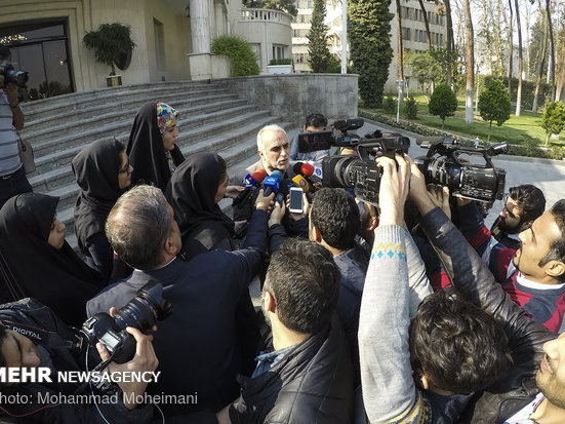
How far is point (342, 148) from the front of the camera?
267cm

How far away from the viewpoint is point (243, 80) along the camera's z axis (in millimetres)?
11488

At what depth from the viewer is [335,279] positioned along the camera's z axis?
1.45 meters

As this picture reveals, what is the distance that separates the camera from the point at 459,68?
97.2 ft

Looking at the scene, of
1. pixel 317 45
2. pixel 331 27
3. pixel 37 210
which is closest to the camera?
pixel 37 210

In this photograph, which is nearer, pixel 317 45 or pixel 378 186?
pixel 378 186

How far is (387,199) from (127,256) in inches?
40.8

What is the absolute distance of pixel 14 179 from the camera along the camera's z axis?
3.38 meters

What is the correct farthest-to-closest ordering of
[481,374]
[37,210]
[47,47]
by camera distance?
[47,47] > [37,210] > [481,374]

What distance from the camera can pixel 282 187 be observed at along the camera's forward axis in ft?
8.51

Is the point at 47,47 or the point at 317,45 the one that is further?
the point at 317,45

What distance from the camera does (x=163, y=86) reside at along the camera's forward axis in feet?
33.1

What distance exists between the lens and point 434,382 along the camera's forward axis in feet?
4.07

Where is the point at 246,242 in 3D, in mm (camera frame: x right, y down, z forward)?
(-196, 168, 2131)

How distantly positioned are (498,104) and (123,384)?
16.9m

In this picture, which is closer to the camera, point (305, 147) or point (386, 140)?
point (386, 140)

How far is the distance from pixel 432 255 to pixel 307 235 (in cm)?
75

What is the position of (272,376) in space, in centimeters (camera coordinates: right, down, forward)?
(-4, 57, 136)

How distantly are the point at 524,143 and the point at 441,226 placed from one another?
16.6 m

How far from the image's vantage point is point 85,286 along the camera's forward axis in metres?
2.18

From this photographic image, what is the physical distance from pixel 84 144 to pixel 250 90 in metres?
6.11

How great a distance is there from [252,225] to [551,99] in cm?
3421

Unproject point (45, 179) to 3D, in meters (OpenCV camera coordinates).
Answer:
(-3.13, -0.43, 5.17)
